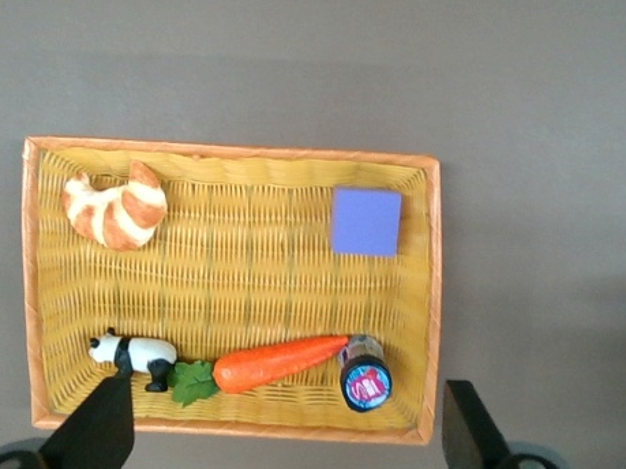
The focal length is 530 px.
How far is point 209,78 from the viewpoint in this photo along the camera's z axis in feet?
1.803

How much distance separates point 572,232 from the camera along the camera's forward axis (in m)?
0.569

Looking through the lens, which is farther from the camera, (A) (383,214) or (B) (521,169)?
(B) (521,169)

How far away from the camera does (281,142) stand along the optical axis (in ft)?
1.828

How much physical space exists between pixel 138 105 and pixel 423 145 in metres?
0.304

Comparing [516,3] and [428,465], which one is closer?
[516,3]

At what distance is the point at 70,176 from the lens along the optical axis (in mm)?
533

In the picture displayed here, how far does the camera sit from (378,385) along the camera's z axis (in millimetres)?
494

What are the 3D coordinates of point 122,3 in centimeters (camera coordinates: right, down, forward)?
(-19.9, -24.1, 54.1)

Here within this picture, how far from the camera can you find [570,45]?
0.548 metres

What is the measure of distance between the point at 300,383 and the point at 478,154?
311mm

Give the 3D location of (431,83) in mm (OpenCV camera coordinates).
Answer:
(126, -160, 551)

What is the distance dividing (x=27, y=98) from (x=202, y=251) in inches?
9.60

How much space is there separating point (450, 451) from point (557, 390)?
0.515 meters

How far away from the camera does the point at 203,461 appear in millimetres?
594

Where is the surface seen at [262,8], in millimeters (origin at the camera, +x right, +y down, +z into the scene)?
(-53, -236, 542)

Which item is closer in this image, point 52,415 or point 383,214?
point 383,214

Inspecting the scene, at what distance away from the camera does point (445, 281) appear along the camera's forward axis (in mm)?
574

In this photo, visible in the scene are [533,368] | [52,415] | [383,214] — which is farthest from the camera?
[533,368]

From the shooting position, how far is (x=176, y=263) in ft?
1.852

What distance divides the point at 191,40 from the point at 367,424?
434 mm

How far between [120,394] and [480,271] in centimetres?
48.8

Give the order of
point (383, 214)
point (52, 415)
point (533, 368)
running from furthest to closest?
1. point (533, 368)
2. point (52, 415)
3. point (383, 214)
